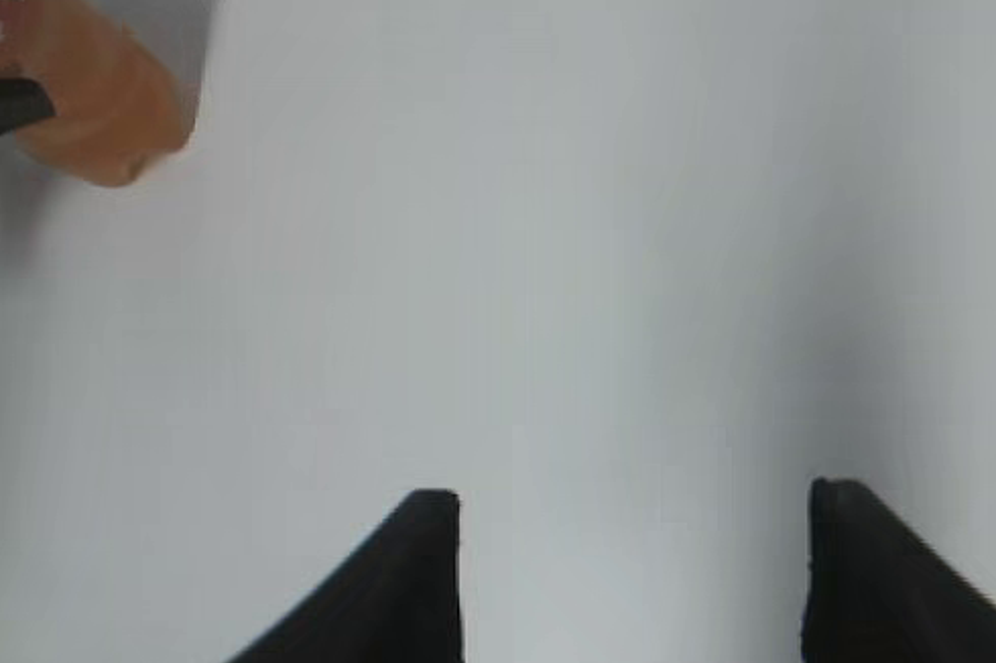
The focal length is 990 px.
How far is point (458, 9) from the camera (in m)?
0.434
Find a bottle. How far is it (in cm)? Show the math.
Location: (106, 102)
Edge pixels: (15, 117), (100, 16)
Size in the image = sqrt((100 - 15)^2 + (117 - 16)^2) = 132 px
Actual size ≈ 4.8 cm
Depth = focal length * actual size / size in the image = 990 * 4.8 / 132 = 36.0 cm
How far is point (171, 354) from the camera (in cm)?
42.0
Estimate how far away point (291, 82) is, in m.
0.432
